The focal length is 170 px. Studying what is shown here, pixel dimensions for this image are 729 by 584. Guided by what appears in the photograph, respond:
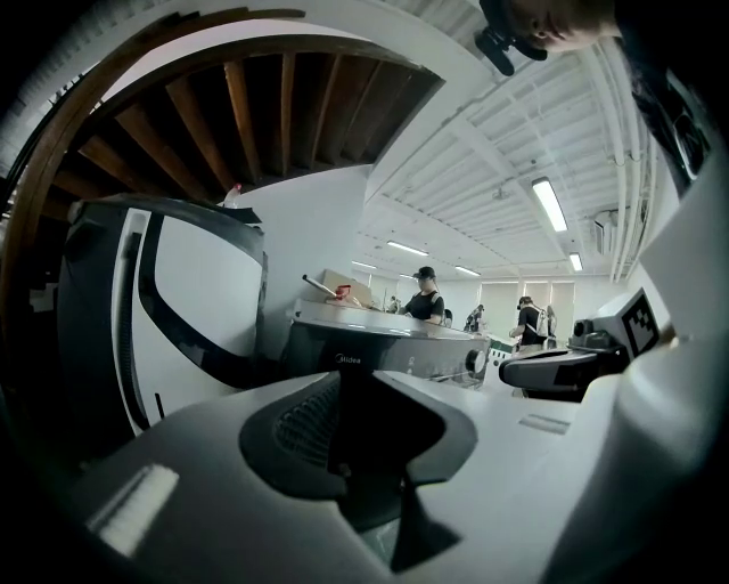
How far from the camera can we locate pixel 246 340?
0.436 m

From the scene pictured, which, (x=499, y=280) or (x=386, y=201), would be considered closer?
(x=386, y=201)

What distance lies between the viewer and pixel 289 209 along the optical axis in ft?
5.163

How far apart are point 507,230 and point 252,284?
4212 mm

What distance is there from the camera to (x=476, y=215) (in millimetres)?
2637

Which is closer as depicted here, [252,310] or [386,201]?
[252,310]

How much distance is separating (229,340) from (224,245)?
9.46 inches

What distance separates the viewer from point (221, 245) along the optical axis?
34.8cm

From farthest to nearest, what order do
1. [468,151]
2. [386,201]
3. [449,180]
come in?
[386,201] → [449,180] → [468,151]

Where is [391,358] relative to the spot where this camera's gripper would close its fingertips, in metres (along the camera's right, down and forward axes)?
(0.052, 0.078, 0.207)

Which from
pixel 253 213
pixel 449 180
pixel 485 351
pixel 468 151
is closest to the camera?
pixel 485 351

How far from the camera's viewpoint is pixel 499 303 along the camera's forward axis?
4.964m

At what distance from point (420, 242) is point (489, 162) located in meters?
3.020

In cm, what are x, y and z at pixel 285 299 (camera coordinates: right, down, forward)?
(-74.9, 8.7, 164.3)

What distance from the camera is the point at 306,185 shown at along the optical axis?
160.2 cm

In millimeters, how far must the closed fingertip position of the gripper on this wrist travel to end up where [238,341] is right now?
453

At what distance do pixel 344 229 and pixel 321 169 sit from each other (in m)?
0.709

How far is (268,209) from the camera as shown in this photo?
1.486 metres

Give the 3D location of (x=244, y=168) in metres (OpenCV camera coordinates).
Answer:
(-0.958, -1.015, 1.087)

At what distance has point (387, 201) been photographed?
2.774m

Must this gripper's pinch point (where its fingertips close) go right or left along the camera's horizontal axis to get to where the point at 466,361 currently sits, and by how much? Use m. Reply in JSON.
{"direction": "right", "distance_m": 0.284}

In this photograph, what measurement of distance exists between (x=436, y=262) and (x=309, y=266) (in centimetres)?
456.9

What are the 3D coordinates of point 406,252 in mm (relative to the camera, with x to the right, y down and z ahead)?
(1319, -1100, 4801)

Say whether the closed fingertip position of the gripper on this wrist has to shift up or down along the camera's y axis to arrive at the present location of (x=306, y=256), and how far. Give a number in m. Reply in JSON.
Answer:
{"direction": "up", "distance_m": 0.410}

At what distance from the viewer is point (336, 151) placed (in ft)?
4.681

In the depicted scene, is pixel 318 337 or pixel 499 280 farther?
pixel 499 280

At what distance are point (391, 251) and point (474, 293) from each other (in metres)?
3.459
